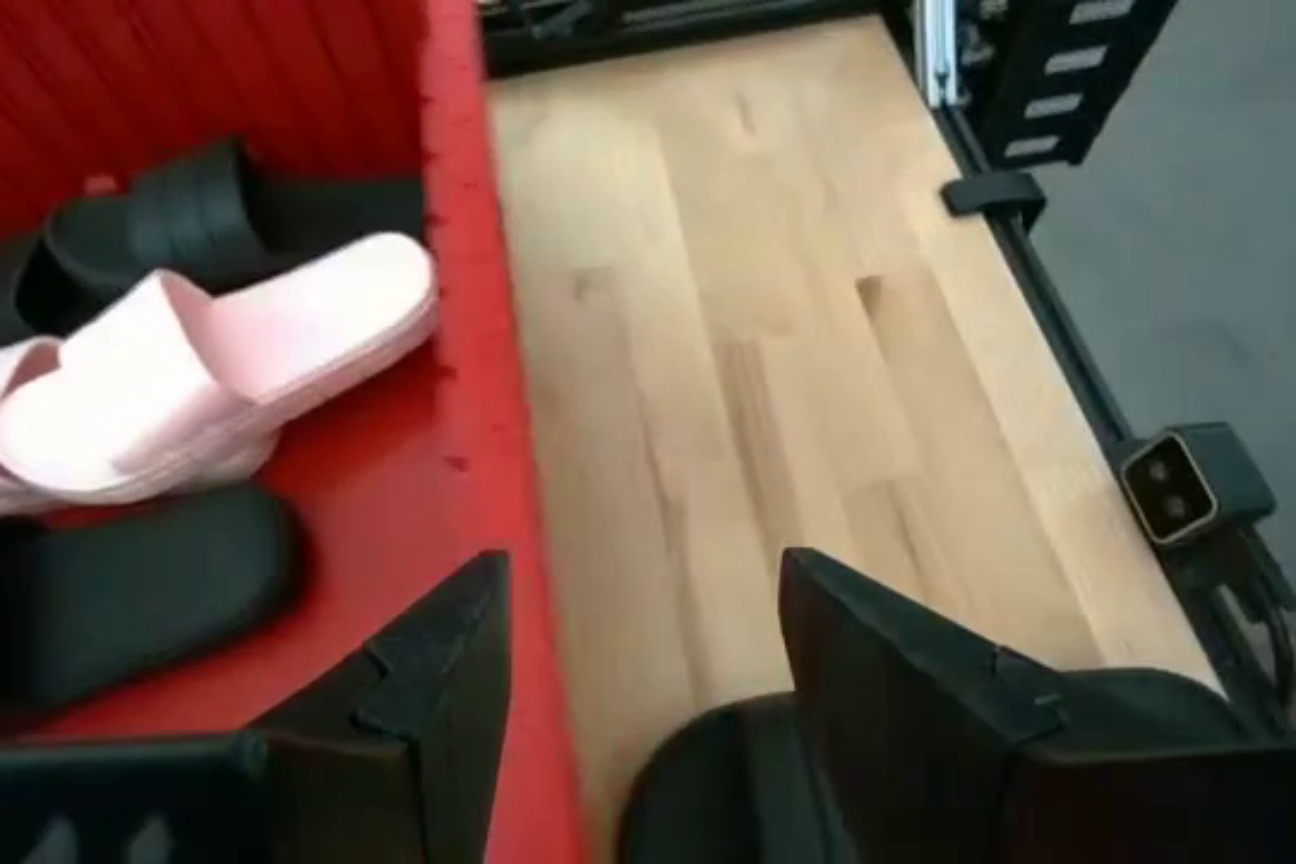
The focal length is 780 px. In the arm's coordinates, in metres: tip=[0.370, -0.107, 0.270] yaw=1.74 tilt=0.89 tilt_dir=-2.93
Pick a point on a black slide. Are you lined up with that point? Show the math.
Black slide: at (37, 613)
Spot straight below the gripper: (645, 797)
Gap right in the image ≈ -0.302 m
Gap up in the image ≈ 0.087 m
Image right, in the arm's axes = (cos(yaw), sin(yaw)) = (cos(1.74), sin(1.74)) = (-0.168, 0.986)
Image up, in the arm's axes = (-sin(yaw), cos(yaw)) = (-0.986, -0.168)
Move = gap right × image right + gap up × image up = -0.302 × (-0.168, 0.986) + 0.087 × (-0.986, -0.168) = (-0.035, -0.312) m
Target = tip + move = (0.370, -0.107) + (-0.035, -0.312) = (0.335, -0.419) m
Length of the move = √((-0.035)² + (-0.312)²) = 0.314 m
Lined up (within 0.02 m)? 0.314 ≥ 0.02, so no
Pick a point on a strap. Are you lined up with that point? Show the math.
Strap: at (193, 231)
Spot straight below the gripper: (645, 797)
Gap right in the image ≈ -0.238 m
Gap up in the image ≈ 0.282 m
Image right, in the arm's axes = (cos(yaw), sin(yaw)) = (cos(1.74), sin(1.74)) = (-0.168, 0.986)
Image up, in the arm's axes = (-sin(yaw), cos(yaw)) = (-0.986, -0.168)
Move = gap right × image right + gap up × image up = -0.238 × (-0.168, 0.986) + 0.282 × (-0.986, -0.168) = (-0.238, -0.282) m
Target = tip + move = (0.370, -0.107) + (-0.238, -0.282) = (0.132, -0.389) m
Length of the move = √((-0.238)² + (-0.282)²) = 0.369 m
Lined up (within 0.02 m)? 0.369 ≥ 0.02, so no
